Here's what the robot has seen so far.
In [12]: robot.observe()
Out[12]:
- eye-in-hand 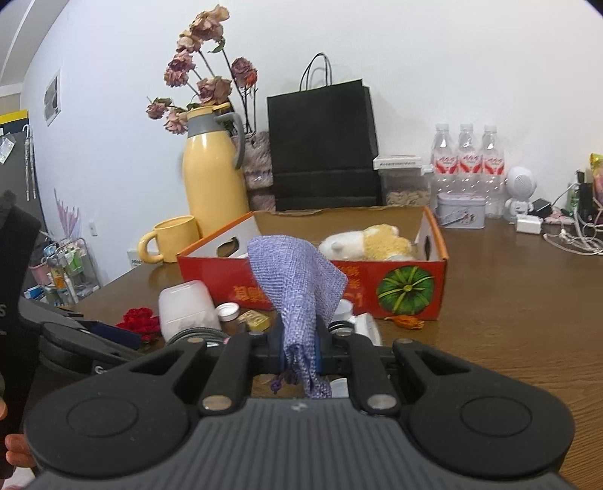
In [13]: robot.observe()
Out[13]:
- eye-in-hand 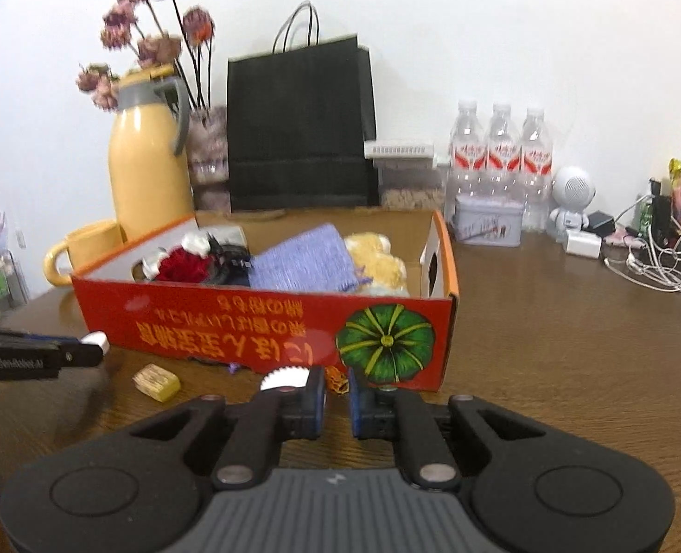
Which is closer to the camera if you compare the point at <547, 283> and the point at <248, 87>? Between the point at <547, 283> and the point at <248, 87>, the lens is nearest to the point at <547, 283>.
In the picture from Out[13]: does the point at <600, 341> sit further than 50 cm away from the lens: Nope.
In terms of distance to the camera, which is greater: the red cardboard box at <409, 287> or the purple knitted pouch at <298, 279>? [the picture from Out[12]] Between the red cardboard box at <409, 287> and the purple knitted pouch at <298, 279>, the one lying at greater depth is the red cardboard box.
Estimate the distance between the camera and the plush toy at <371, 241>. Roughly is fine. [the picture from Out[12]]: Along the camera's viewing axis, the plush toy at <371, 241> is 37 cm out.
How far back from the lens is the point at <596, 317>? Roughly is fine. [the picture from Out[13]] The z-distance from the camera to the point at <596, 317> is 28 cm.
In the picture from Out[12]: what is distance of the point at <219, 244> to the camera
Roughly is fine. Seen from the camera, the point at <219, 244> lies at a depth of 44 cm.
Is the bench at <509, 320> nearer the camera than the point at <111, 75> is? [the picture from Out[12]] Yep.
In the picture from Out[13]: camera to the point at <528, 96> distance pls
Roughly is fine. The point at <528, 96> is at a depth of 49 cm.
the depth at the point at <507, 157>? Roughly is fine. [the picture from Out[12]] Seen from the camera, the point at <507, 157> lies at a depth of 52 cm.
